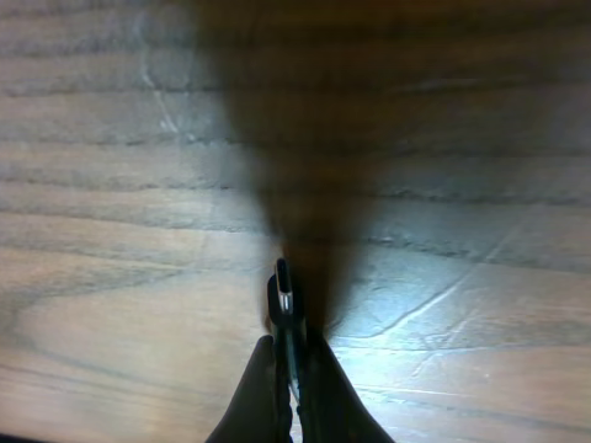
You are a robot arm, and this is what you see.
Q1. How far apart, point to point, are pixel [53, 400] and pixel [57, 166] (cm)? No need to be exact.
A1. 16 centimetres

Q2. Q: distance between pixel [303, 282] and pixel [546, 373] (cm)? No need to be exact.
A2. 6 centimetres

Q3. What is the depth value of pixel [546, 373] (cm)? No need to be exact.
A3. 9 centimetres

Q4. Pixel [57, 166] — depth (cm)? No need to be exact.
A4. 7 centimetres

Q5. From the camera's viewpoint, is pixel [53, 400] closer in than pixel [303, 282]? (Y/N)
A5. N

